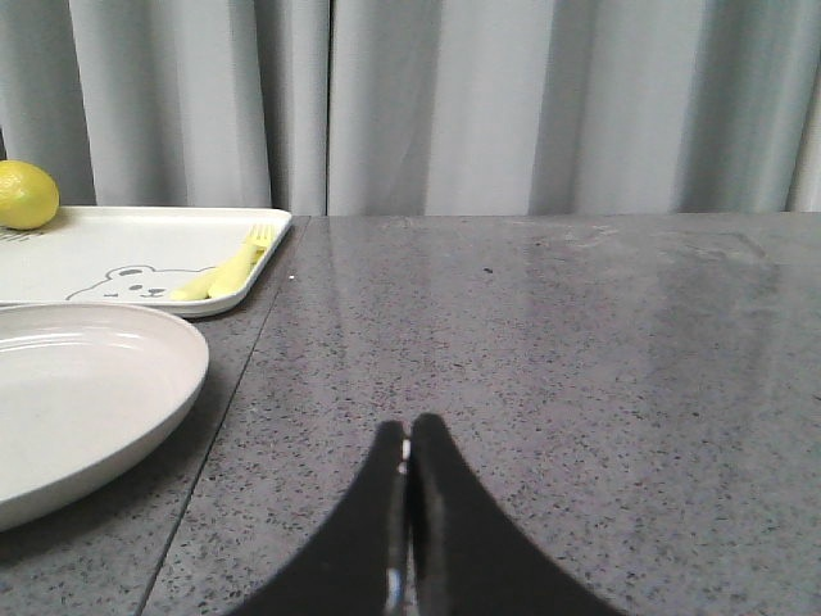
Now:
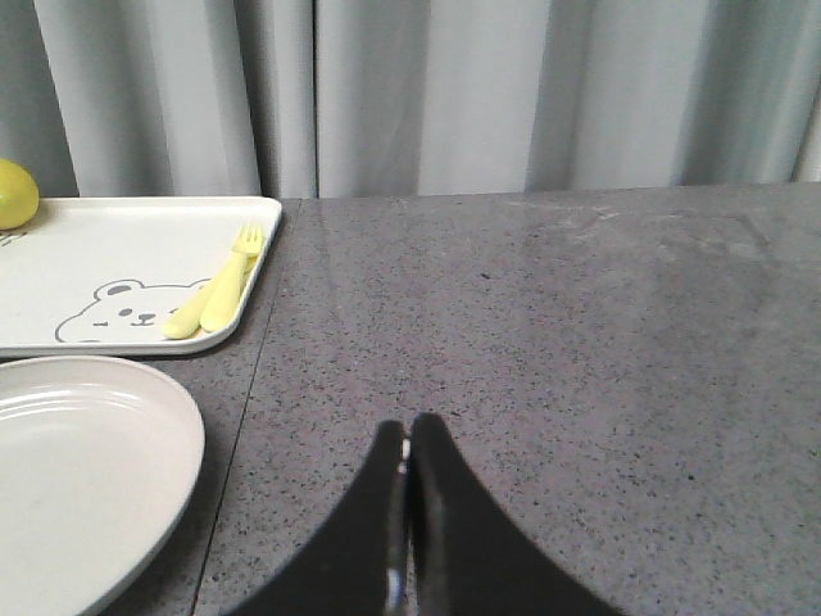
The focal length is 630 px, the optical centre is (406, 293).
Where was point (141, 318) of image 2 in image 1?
[151, 292]
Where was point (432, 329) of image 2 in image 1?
[436, 305]
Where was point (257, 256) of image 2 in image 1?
[266, 248]
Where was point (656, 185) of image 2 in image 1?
[655, 212]
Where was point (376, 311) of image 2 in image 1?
[381, 292]
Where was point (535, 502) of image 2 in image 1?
[538, 429]
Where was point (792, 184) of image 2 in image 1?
[786, 213]
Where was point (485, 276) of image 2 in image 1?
[488, 270]
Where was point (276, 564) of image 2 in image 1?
[274, 470]
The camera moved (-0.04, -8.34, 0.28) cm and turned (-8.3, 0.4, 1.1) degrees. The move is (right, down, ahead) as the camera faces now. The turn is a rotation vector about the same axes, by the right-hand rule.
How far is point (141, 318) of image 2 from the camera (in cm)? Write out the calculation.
Match in image 1: (151, 292)
Lens distortion: small
Without the rotation = (151, 292) rotated by (8.3, -0.4, -1.1) degrees = (142, 205)
Disparity in y = 205 - 318 = -113 px
Pixels from centre = 205 - 293 = -88 px
Depth = (focal length · move down - pixels from centre · move ahead) / disparity = (630 · (-8.34) - (-88) · 0.28) / (-113) = (-5254.2 - (-24.64)) / (-113) = -5229.56 / (-113) = 46.3 cm
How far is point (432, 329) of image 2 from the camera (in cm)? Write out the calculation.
Match in image 1: (436, 305)
Lens distortion: small
Without the rotation = (436, 305) rotated by (8.3, -0.4, -1.1) degrees = (431, 213)
Disparity in y = 213 - 329 = -116 px
Pixels from centre = 213 - 293 = -80 px
Depth = (focal length · move down - pixels from centre · move ahead) / disparity = (630 · (-8.34) - (-80) · 0.28) / (-116) = (-5254.2 - (-22.4)) / (-116) = -5231.8 / (-116) = 45.1 cm
